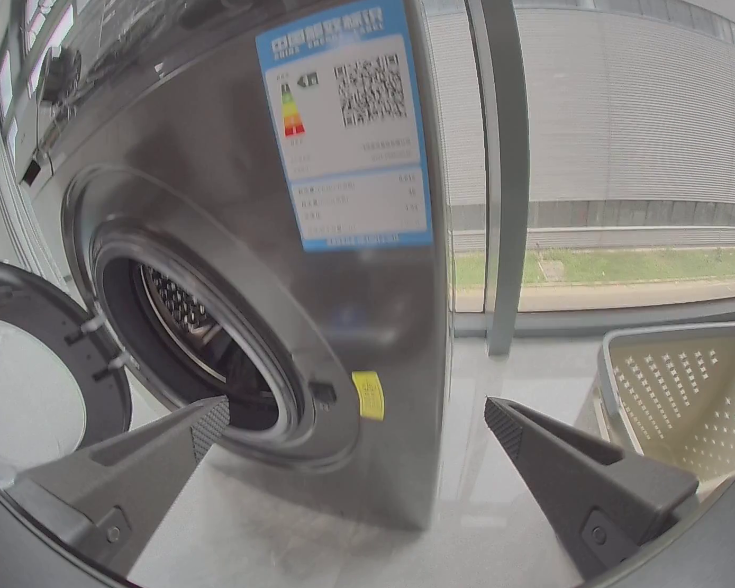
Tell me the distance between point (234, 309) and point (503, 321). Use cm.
Roughly 73 cm in a straight line.
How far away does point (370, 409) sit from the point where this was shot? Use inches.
The camera is 8 in from point (370, 409).
